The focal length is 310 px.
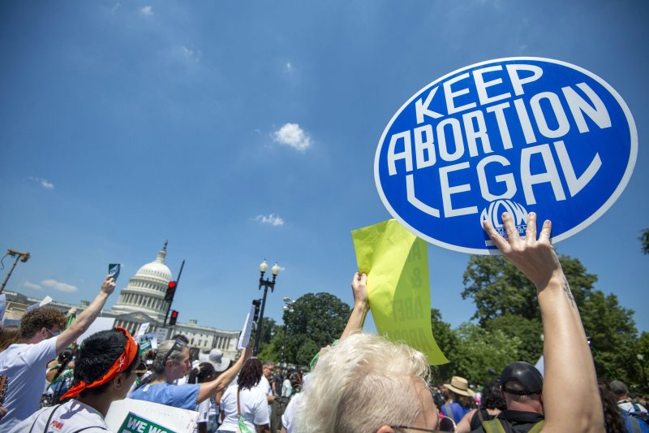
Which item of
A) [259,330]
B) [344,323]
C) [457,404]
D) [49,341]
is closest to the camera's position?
[49,341]

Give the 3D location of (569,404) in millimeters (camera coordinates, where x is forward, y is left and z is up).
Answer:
(897, -702, -538)

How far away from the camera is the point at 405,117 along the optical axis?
1.82 m

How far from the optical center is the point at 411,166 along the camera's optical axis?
66.7 inches

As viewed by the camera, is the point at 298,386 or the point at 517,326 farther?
the point at 517,326

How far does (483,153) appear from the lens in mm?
1483

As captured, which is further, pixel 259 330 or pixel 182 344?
pixel 259 330

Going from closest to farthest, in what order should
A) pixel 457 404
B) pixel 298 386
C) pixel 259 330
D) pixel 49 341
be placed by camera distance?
pixel 49 341
pixel 457 404
pixel 298 386
pixel 259 330

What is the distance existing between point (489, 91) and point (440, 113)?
26 centimetres

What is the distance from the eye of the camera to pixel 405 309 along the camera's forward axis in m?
1.70

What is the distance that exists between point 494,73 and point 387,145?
0.66m

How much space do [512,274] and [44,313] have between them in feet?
129

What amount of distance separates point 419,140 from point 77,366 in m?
2.56

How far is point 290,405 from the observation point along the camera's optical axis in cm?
355

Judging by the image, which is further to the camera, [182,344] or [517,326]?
[517,326]

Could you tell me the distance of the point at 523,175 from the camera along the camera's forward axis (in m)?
1.35

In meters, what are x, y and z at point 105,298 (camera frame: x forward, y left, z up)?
(3.69, 2.59, -0.97)

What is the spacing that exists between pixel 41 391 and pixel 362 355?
12.5 ft

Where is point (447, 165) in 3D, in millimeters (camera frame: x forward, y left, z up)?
(1576, -620, 258)

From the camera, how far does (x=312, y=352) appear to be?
57.4 meters

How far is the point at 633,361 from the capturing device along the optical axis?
31.0 meters

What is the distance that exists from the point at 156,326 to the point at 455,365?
240 ft

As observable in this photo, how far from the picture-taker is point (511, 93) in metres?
1.55
